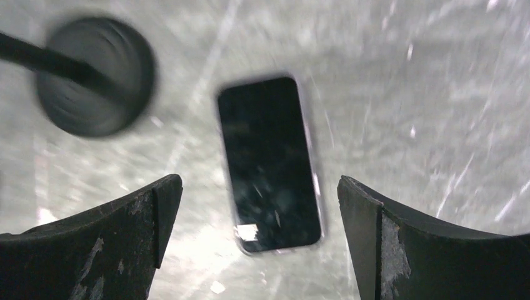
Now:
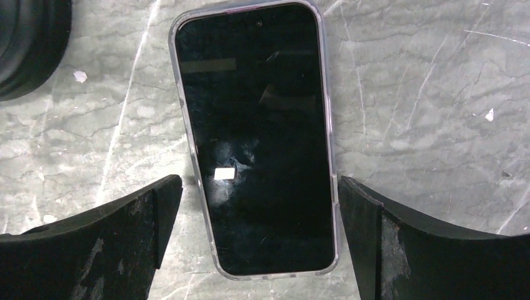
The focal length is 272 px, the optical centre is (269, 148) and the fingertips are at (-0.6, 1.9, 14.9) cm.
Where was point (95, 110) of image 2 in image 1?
[164, 142]
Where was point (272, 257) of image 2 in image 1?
[277, 237]
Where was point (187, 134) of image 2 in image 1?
[222, 155]
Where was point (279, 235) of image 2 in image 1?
[281, 219]
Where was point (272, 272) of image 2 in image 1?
[277, 248]
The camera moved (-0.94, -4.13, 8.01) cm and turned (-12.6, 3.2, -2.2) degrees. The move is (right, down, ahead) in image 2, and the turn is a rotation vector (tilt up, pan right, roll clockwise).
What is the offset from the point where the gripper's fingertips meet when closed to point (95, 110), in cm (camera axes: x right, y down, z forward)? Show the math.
Match in image 1: (164, 142)
Lens distortion: small
With the camera's turn undone = (164, 142) rotated by (12.6, -3.2, 2.2) degrees = (144, 75)
Shift in x = 144 - 95 = 49 px
Pixels from centre = 144 - 269 = -125 px
Depth = (focal length * move right - pixels from centre * move ahead) / shift = (272 * (-0.94) - (-125) * 8.01) / 49 = (-255.68 - (-1001.25)) / 49 = 745.57 / 49 = 15.2 cm
Right of the camera = (x - centre x) * depth / focal length = (95 - 269) * 15.2 / 272 = -9.7 cm
Down from the camera = (y - centre y) * depth / focal length = (110 - 148) * 15.2 / 272 = -2.1 cm
From the fingertips = (right, down, depth) - fingertips = (-9.7, -2.1, 15.2) - (-0.6, 1.9, 14.9) = (-9.1, -4.0, 0.3) cm
Between the fingers? no
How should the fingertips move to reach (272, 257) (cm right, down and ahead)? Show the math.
Match in image 1: (277, 237)
Lens distortion: small
With the camera's turn undone = (277, 237) rotated by (12.6, -3.2, 2.2) degrees = (260, 174)
Shift in y = 174 - 257 = -83 px
Pixels from centre = 174 - 148 = 26 px
Depth = (focal length * move down - pixels from centre * move ahead) / shift = (272 * (-4.13) - 26 * 8.01) / (-83) = (-1123.36 - 208.26) / (-83) = -1331.62 / (-83) = 16.0 cm
Right of the camera = (x - centre x) * depth / focal length = (272 - 269) * 16.0 / 272 = 0.2 cm
Down from the camera = (y - centre y) * depth / focal length = (257 - 148) * 16.0 / 272 = 6.4 cm
From the fingertips = (right, down, depth) - fingertips = (0.2, 6.4, 16.0) - (-0.6, 1.9, 14.9) = (0.8, 4.5, 1.1) cm
Between the fingers? no
